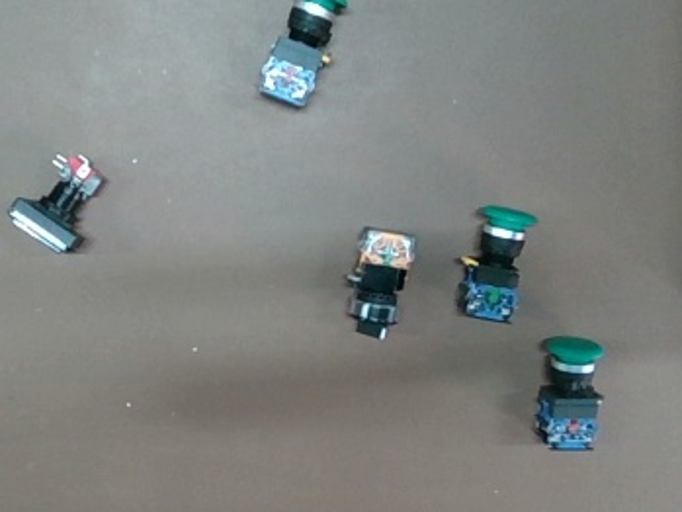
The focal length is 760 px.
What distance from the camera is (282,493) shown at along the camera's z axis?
58.0 centimetres

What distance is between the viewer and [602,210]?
22.56 inches

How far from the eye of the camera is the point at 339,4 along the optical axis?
51.4 cm

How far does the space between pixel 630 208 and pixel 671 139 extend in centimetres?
5.5

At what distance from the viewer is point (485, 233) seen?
0.548 m

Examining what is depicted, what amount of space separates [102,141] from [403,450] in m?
0.322

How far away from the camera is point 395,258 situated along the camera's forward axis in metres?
0.537

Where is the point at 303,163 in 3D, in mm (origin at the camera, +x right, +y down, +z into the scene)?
(-28, -66, 546)

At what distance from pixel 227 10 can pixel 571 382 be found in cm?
35.7

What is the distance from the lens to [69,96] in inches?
20.57

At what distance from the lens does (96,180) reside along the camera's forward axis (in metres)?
0.520

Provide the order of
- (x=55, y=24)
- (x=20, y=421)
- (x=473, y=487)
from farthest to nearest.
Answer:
(x=473, y=487) → (x=20, y=421) → (x=55, y=24)

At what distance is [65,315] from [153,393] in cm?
8.9

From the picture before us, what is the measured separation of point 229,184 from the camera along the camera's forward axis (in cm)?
54.3

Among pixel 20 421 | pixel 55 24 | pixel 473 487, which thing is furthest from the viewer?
pixel 473 487

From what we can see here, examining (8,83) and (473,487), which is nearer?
(8,83)

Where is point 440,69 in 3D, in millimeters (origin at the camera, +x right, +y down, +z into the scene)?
(68, -131, 547)

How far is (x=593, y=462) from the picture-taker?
60.0 centimetres

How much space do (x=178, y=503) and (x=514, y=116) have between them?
0.382 meters

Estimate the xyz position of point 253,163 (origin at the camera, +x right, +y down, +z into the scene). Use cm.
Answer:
(-6.4, -6.7, 54.3)

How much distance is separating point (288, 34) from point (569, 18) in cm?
19.5

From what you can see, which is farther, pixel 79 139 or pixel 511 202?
pixel 511 202
